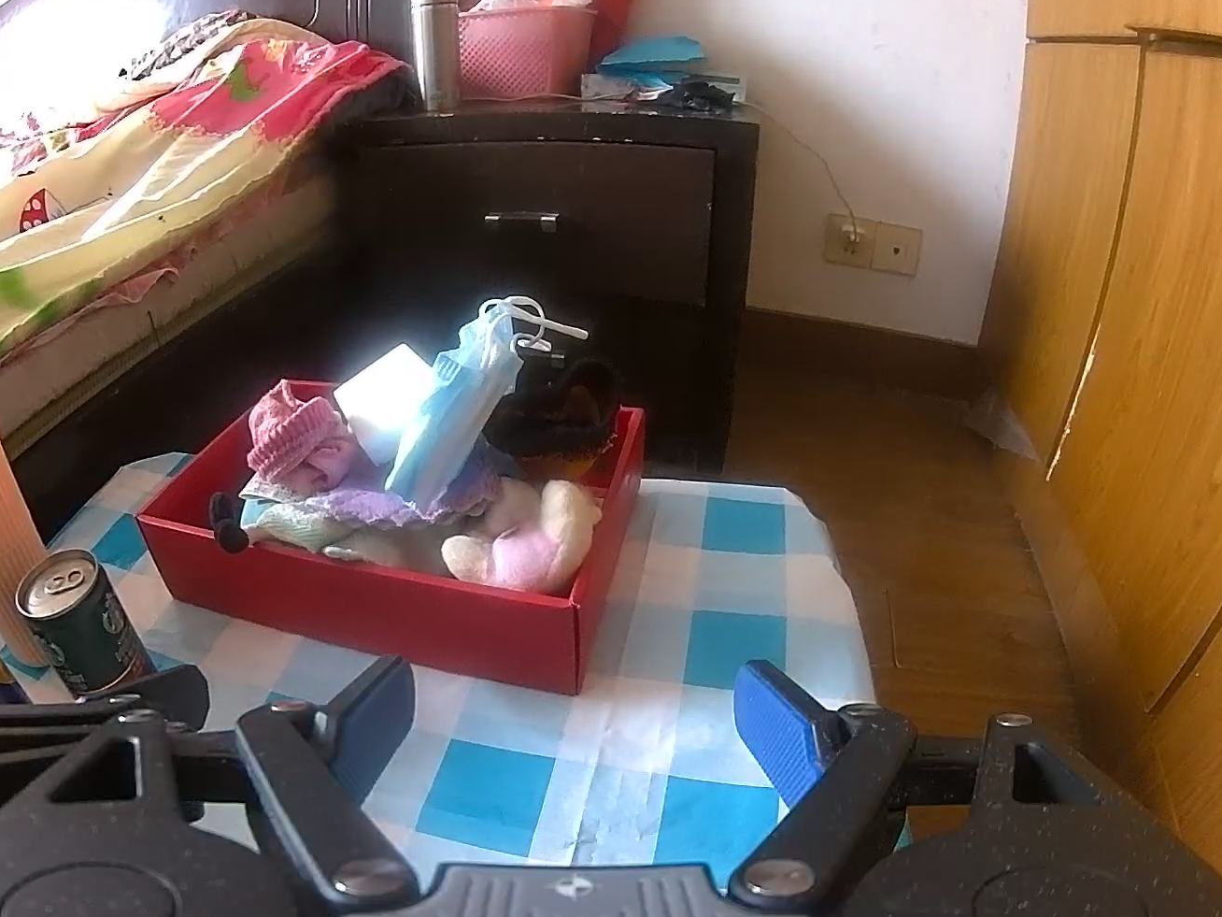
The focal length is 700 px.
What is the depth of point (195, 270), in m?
0.627
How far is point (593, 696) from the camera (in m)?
0.354
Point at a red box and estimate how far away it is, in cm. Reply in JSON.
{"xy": [434, 621], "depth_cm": 34.4}
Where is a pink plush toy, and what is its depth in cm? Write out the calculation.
Position in the image: (538, 553)
Opposite edges: (472, 582), (598, 511)
Size in pixels = sqrt((598 - 472)**2 + (582 - 511)**2) = 145 px
Actual size ~ 7.0 cm
Distance = focal length * actual size / size in pixels = 700 * 7.0 / 145 = 33.8 cm
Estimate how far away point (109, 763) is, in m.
0.071
